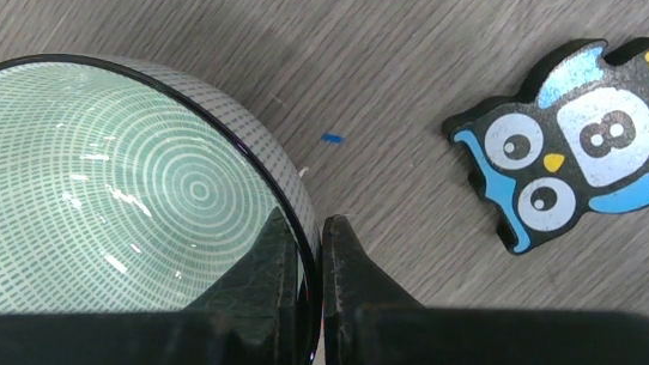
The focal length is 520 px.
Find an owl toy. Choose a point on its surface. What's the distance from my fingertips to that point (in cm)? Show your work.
Where the fingertips would meet: pixel (313, 226), depth: about 14.9 cm
Owl toy: pixel (571, 144), depth: about 15.6 cm
Forward = object depth - fingertip depth = 15.6 - 14.9 = 0.7 cm
Right of the fingertips: about 7.8 cm
Down from the fingertips: about -2.4 cm
Distance = sqrt(forward^2 + right^2 + down^2) = sqrt(0.7^2 + 7.8^2 + (-2.4)^2) = 8.2 cm
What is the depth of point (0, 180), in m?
0.144
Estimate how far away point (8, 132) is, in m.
0.137
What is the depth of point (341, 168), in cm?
18.4
